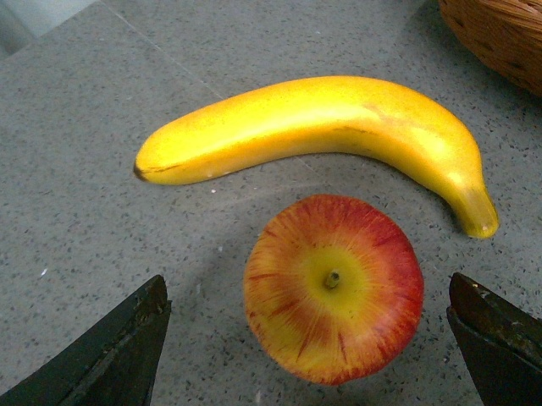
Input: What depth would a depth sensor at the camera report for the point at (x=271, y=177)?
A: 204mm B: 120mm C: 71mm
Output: A
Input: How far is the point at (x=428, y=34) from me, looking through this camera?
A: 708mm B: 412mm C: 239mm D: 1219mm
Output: C
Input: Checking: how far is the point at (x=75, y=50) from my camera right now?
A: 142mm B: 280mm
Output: B
